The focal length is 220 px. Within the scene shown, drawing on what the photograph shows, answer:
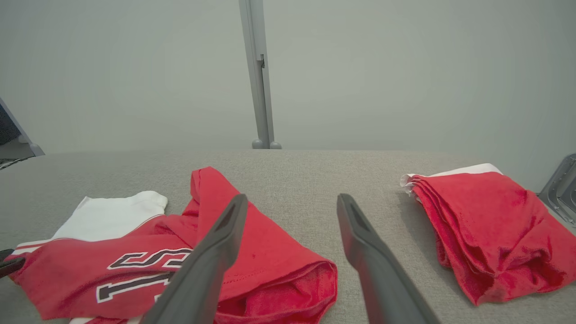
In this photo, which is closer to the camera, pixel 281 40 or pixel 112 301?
pixel 112 301

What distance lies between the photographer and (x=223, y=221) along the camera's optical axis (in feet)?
0.29

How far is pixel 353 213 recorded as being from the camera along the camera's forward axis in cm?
9.0

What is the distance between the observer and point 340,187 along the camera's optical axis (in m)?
0.32

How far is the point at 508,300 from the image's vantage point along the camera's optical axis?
183 millimetres

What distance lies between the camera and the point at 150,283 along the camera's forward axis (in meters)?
0.17

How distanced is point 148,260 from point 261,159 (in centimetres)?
25.9

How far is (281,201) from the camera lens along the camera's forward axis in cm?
30.1

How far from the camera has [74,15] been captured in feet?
1.98

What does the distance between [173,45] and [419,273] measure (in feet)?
2.58

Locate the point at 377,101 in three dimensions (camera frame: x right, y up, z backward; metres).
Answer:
(0.261, 0.230, -0.643)

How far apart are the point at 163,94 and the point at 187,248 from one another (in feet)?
2.31

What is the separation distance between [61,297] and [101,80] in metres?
0.83

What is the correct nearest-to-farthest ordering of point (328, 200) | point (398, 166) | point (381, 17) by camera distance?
point (328, 200), point (398, 166), point (381, 17)

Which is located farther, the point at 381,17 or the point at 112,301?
the point at 381,17

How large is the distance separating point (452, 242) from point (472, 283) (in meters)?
0.04

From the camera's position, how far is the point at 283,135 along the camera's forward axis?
747mm

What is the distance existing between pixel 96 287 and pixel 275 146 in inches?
25.37

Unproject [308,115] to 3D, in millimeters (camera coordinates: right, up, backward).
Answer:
(67, 202, -696)

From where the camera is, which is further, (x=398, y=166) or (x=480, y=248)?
(x=398, y=166)

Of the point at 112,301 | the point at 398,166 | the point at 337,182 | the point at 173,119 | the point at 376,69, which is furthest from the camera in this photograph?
the point at 173,119

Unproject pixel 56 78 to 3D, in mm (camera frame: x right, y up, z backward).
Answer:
(-791, 349, -719)

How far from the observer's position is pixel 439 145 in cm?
69.6
